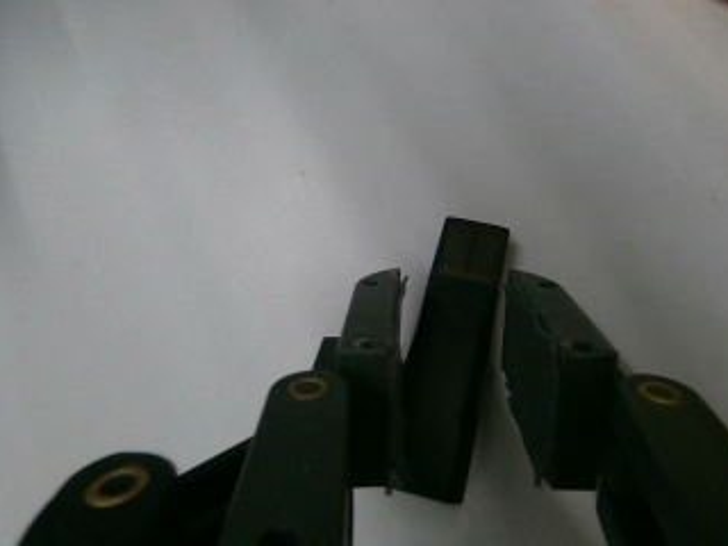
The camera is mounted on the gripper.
Would the surface at 378,117 be more than 310 millimetres from the camera in this shot? Reply YES or NO.
NO

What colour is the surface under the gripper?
The surface is white or pale grey.

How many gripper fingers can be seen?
Two.

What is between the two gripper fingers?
A long rectangular block.

I want to know how far the small black block at 458,365 is from the camera. (in mm) Roughly is fine. Say it as you would aloud.
eighty-eight millimetres

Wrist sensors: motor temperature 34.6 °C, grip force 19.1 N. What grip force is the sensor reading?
The grip force reading is 19.1 N.

